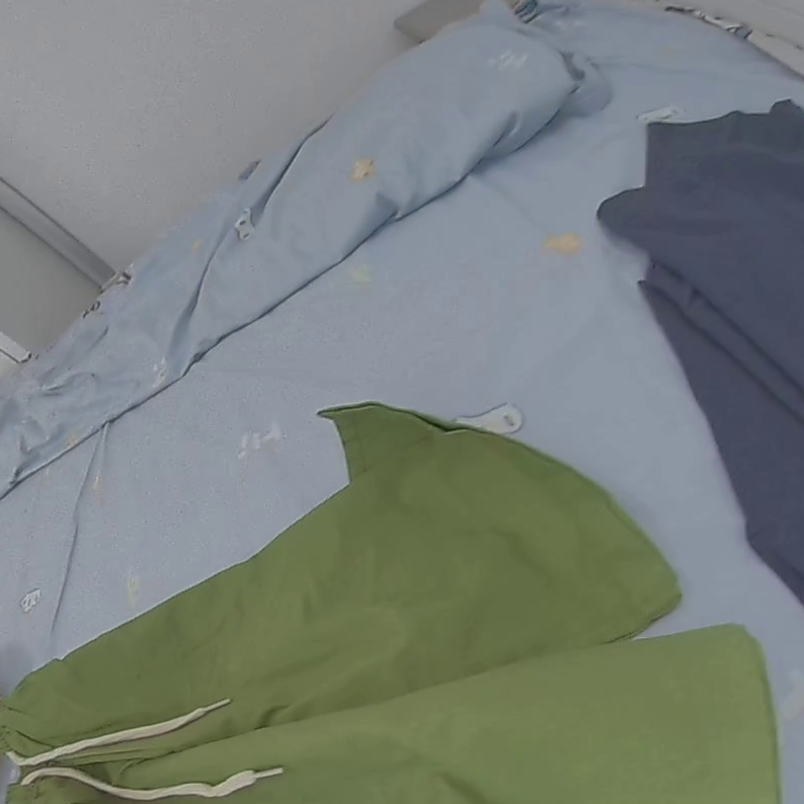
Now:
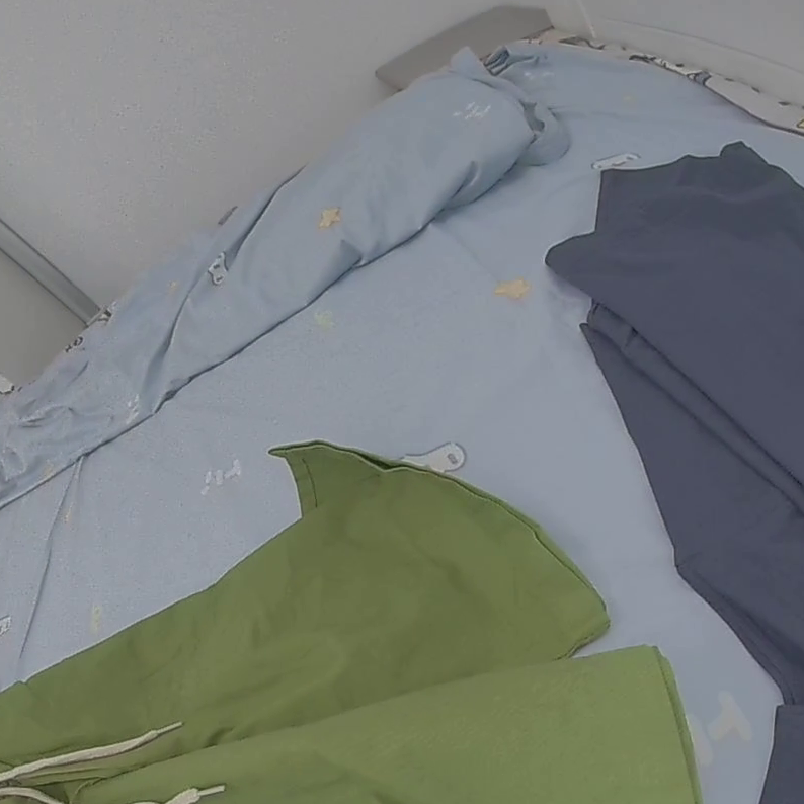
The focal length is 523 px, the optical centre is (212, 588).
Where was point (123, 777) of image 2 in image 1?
[170, 757]
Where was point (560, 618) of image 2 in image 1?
[631, 590]
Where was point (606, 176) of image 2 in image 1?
[652, 129]
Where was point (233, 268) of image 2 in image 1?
[260, 225]
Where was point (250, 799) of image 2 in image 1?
[308, 780]
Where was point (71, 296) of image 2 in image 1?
[85, 261]
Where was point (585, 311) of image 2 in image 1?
[643, 268]
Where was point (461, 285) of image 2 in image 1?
[507, 239]
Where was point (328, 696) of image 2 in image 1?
[387, 671]
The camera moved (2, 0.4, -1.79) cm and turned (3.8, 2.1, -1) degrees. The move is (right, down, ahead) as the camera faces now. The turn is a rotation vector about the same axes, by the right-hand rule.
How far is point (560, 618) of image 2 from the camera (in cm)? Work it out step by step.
Match in image 1: (631, 590)
Lens distortion: too large to triangulate
Estimated depth ≈ 25.2 cm
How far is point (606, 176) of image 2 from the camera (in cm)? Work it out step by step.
Match in image 1: (652, 129)
Lens distortion: too large to triangulate
Estimated depth ≈ 35.5 cm
